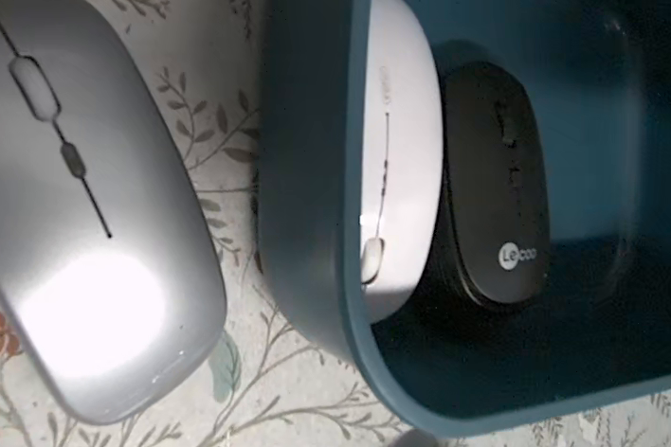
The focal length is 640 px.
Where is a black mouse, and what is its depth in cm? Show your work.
Pixel: (489, 250)
Edge pixels: (481, 313), (505, 71)
Span in the image = √((505 - 481)² + (313 - 71)²) = 243 px
True span ≈ 8.6 cm
Depth = focal length × true span / span in the image = 640 × 8.6 / 243 = 22.7 cm
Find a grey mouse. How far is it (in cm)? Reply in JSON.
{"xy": [34, 112], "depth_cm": 15.3}
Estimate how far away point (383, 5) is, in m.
0.205
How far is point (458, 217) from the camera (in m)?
0.224
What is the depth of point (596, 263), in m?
0.308
